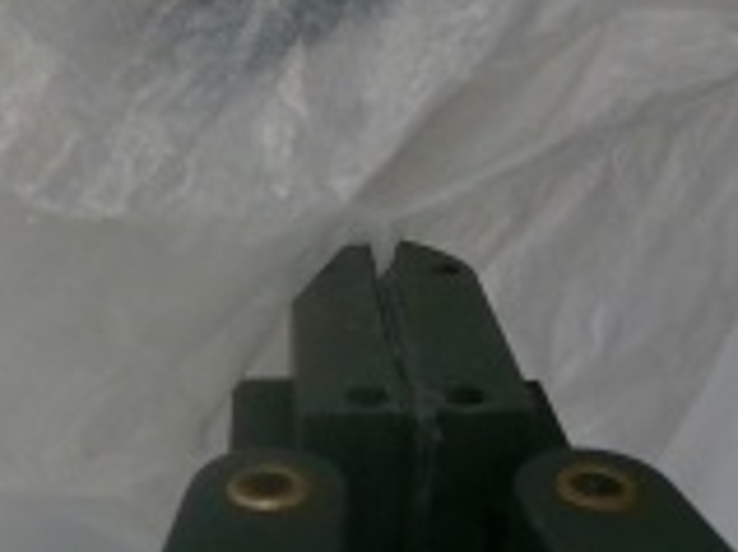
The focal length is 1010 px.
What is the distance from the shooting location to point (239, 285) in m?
0.140

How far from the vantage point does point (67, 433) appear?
15.2cm

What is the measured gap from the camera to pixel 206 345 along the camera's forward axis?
0.145 m

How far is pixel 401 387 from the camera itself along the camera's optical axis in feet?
0.280

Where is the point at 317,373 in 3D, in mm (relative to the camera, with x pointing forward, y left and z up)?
(87, 5, -8)

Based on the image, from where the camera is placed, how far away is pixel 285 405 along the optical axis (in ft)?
0.294

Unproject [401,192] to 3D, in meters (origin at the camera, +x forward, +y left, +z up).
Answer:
(0.146, -0.004, 0.012)

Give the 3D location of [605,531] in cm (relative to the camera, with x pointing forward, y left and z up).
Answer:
(6.9, -1.6, -1.7)

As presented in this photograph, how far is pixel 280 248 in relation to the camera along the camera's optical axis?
0.453 feet

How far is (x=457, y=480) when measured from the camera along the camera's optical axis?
0.081 meters

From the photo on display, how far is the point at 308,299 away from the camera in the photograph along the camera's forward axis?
105 mm

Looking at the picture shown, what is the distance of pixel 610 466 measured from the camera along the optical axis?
3.00 inches

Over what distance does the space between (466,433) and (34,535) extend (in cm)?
14.1
